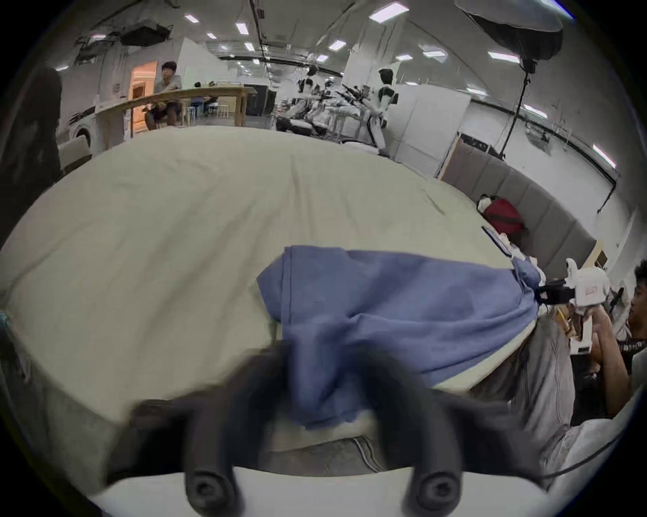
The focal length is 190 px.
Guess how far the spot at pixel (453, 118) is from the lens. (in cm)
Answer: 183.4 cm.
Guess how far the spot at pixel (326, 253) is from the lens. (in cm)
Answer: 18.4 cm.
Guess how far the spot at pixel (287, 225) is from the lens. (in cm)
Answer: 22.3 cm.
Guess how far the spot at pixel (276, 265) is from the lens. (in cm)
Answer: 16.2 cm.
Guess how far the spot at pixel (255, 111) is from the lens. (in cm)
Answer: 575.0 cm.
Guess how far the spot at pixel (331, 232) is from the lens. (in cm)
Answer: 23.6 cm.
